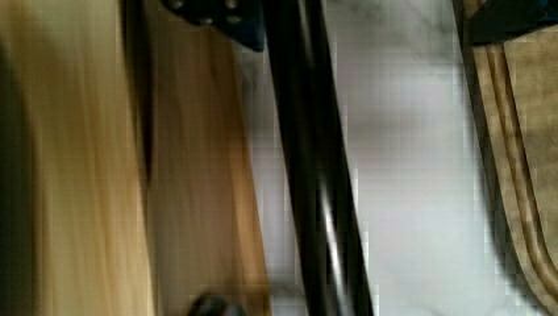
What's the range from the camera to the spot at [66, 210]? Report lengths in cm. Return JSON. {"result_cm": 9.8}
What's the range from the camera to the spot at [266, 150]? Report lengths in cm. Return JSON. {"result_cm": 22.4}
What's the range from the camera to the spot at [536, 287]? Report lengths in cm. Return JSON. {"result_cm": 18.6}
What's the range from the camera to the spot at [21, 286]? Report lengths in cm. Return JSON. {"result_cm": 9.6}
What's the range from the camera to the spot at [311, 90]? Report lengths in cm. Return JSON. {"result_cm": 13.5}
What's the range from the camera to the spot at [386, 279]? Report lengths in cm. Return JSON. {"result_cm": 21.3}
